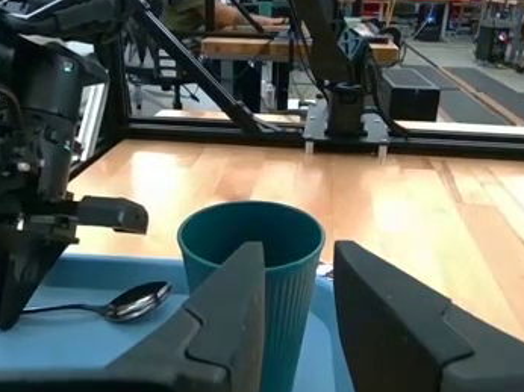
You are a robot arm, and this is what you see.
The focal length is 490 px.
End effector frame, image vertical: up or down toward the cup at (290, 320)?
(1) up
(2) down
(2) down
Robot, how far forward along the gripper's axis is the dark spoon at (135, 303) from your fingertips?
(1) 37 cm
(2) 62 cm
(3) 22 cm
(3) 22 cm
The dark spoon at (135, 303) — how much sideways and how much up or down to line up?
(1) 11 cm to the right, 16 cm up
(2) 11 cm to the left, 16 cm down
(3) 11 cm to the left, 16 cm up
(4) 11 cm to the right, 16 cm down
(2) 11 cm to the left, 16 cm down
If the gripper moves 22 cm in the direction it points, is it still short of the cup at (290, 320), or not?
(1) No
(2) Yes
(1) No
